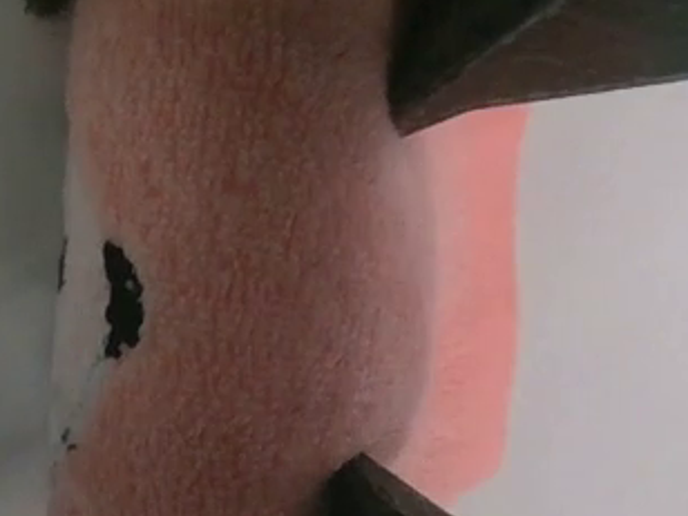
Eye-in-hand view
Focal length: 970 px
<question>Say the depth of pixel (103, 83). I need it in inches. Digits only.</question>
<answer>4.8</answer>
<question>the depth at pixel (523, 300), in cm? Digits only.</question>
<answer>22.8</answer>
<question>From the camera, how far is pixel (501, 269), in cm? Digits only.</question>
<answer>21.2</answer>
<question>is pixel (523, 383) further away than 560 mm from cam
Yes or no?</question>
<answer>no</answer>
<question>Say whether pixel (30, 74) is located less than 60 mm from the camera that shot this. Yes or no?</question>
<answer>no</answer>
